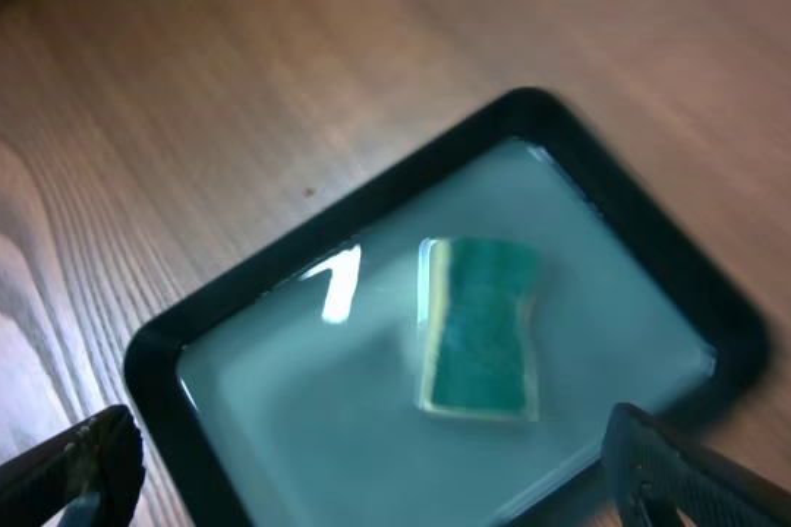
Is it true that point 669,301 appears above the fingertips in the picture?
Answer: Yes.
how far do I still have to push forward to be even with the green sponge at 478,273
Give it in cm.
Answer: About 14.3 cm.
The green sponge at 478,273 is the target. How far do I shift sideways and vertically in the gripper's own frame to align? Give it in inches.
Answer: Right 2.1 in, down 1.5 in.
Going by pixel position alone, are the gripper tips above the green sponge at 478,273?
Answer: No.
